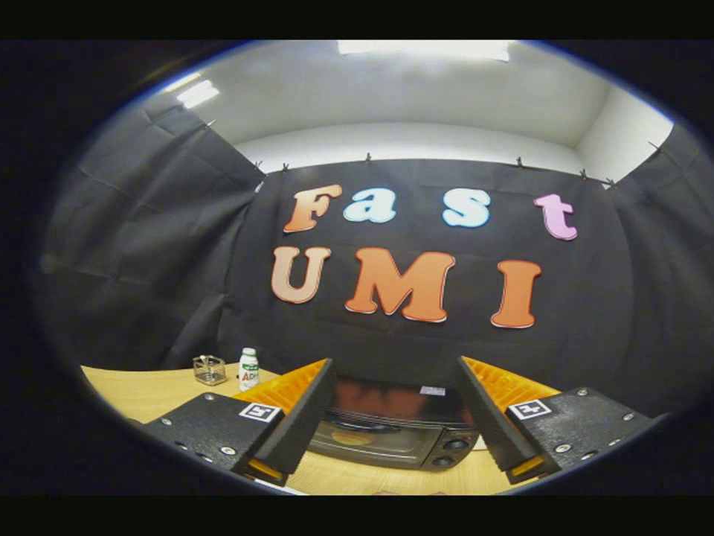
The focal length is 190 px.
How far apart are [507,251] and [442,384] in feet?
2.112

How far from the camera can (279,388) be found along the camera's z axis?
97 millimetres

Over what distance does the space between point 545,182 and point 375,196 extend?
0.984 meters

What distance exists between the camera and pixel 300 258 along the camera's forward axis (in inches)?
35.37

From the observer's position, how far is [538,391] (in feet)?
0.176

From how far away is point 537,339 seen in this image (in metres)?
0.504

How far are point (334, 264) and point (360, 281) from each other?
0.465 feet

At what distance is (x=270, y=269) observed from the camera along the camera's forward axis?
34.99 inches

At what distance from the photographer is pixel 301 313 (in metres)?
0.842

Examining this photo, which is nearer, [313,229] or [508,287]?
[508,287]

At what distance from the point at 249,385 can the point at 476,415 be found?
2.077ft

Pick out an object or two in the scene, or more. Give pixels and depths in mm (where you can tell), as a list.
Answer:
- wooden bench (136,390)
- little clear glass container (209,368)
- toaster oven (390,435)
- handle bar (360,426)
- small white bottle (250,368): 471 mm

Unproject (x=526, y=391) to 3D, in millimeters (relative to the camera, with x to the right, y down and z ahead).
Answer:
(88, 69, 59)

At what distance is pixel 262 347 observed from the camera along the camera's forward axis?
0.801m

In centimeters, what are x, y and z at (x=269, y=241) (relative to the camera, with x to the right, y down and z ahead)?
(-44.8, -13.3, 91.1)

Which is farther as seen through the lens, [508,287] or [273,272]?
[273,272]

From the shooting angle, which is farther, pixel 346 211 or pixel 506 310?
pixel 346 211

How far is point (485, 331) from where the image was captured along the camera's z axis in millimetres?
621
